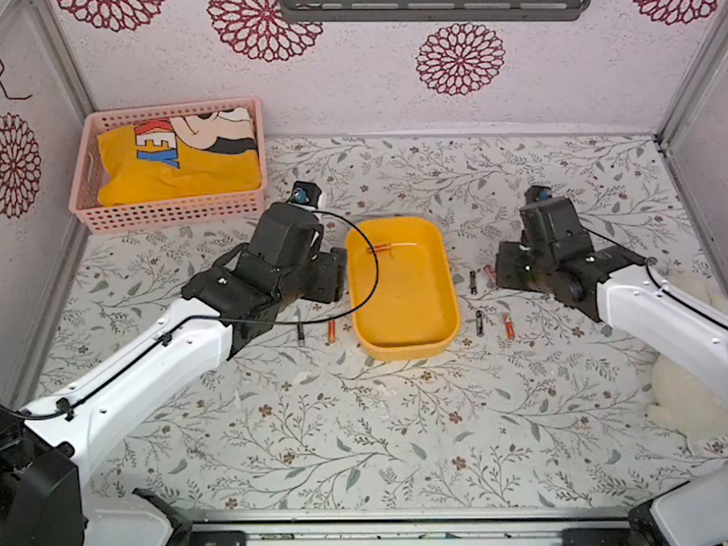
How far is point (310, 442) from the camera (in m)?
0.857
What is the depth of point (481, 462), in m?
0.839
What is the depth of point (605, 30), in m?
1.108
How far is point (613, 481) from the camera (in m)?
0.821
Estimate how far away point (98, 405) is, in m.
0.461
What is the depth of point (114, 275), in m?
1.039
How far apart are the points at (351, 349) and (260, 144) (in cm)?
42.1
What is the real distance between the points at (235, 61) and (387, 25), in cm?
29.8
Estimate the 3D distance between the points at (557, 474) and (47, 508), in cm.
66.8
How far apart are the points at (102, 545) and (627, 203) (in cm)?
99.7
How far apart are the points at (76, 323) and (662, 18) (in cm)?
115.0
